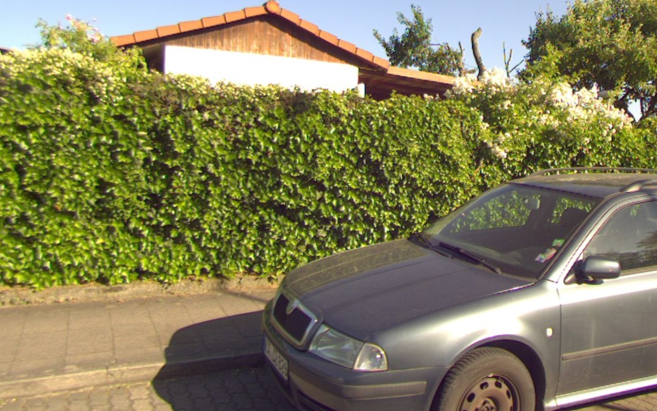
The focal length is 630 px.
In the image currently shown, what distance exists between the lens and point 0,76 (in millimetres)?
5886

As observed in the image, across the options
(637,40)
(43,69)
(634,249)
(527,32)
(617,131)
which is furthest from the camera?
(527,32)

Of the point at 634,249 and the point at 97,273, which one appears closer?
the point at 634,249

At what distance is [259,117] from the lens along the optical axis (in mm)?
6391

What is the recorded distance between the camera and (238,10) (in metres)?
10.3

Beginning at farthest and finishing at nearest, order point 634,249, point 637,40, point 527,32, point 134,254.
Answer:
point 527,32 → point 637,40 → point 134,254 → point 634,249

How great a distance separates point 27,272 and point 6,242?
1.02 feet

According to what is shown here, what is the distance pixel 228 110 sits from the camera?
6.39 m

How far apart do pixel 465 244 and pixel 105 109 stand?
3674mm

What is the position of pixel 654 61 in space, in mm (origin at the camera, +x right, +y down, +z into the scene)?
(5806, -2457, 10434)

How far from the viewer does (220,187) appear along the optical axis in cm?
633

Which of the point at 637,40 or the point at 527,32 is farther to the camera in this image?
the point at 527,32

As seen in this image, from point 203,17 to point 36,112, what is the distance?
4867 millimetres

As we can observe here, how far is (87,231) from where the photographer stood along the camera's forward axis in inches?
237

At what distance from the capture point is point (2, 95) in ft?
18.6

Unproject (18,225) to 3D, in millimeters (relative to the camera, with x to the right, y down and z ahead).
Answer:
(-2674, 157, 5949)

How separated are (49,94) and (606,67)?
9530 millimetres

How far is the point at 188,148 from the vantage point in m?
6.08

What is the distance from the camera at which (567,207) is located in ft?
15.0

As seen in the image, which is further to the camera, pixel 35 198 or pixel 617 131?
pixel 617 131

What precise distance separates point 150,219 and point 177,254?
1.36 ft

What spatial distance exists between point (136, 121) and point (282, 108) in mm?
1356

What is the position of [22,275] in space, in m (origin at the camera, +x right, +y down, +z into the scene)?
(-2.61, 0.57, 5.88)
